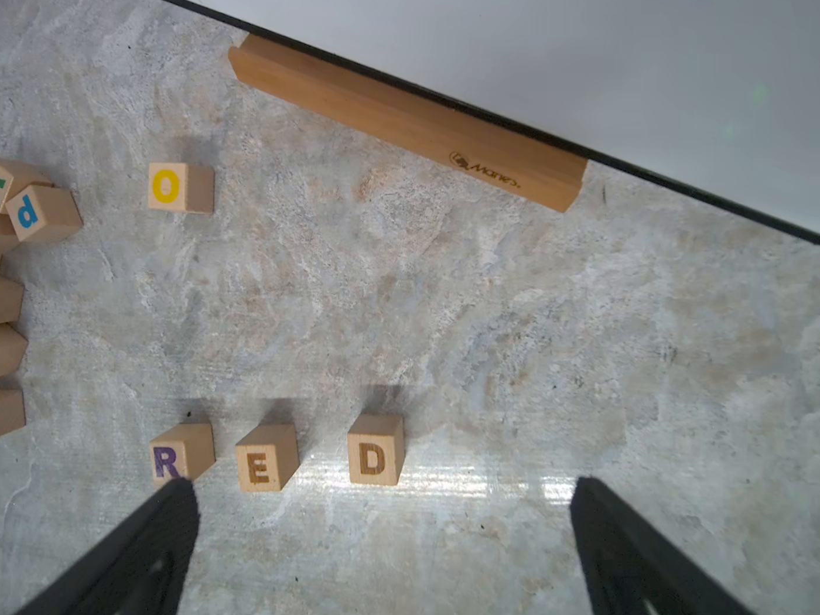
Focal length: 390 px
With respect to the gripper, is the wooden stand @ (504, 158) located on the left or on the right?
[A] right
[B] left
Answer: A
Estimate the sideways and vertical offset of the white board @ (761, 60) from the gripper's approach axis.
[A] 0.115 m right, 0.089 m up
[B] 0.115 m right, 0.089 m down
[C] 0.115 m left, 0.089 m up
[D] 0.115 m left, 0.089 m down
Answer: A
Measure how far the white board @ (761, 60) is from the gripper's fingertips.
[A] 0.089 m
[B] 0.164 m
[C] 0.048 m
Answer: B
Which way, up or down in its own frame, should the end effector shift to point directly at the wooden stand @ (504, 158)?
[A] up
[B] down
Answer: A
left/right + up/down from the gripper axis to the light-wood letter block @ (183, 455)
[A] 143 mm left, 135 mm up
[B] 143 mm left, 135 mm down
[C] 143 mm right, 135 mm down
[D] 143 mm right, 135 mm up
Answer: B
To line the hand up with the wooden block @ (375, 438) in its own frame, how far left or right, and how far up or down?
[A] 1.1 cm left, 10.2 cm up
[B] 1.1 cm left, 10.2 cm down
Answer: B
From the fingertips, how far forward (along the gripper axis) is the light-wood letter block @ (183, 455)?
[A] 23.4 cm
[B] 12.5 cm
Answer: B
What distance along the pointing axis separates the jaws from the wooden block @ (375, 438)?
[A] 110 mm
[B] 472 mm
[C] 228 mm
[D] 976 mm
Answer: A
